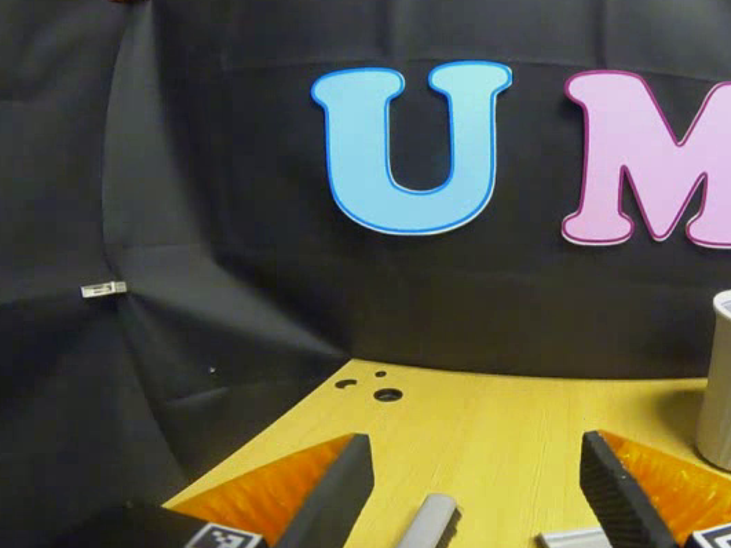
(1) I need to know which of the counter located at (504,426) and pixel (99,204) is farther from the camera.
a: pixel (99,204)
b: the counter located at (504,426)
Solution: a
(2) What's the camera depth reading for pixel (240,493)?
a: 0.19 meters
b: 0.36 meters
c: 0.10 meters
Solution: c
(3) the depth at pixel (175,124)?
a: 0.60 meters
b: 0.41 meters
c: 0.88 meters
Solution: a
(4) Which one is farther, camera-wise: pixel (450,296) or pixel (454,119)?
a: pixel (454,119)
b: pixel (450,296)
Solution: b
